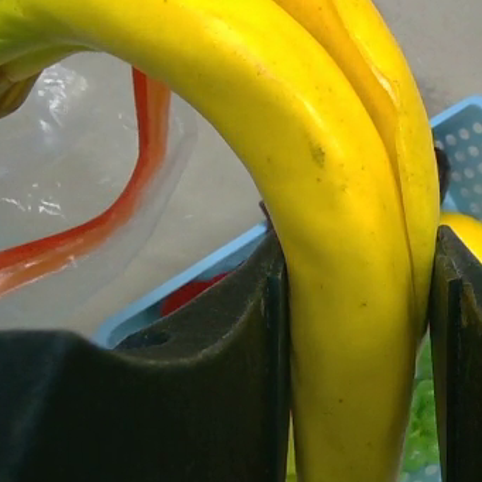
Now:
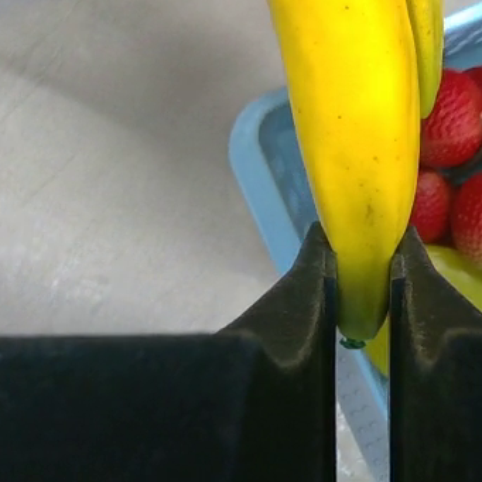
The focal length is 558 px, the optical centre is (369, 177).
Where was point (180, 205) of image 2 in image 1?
hidden
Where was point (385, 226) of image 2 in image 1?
moved
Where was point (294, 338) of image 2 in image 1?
on the gripper
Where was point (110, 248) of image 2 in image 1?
out of view
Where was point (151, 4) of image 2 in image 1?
out of view
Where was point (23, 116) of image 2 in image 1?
out of view
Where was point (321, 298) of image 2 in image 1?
on the gripper
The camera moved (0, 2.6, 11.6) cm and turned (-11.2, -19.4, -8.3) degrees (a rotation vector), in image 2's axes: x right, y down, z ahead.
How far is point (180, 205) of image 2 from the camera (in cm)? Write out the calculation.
Same point in image 1: hidden, so can't triangulate
Estimated depth ≈ 25.3 cm
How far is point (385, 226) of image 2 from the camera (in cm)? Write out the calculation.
Same point in image 1: it moved, so can't triangulate
Estimated depth ≈ 12.0 cm
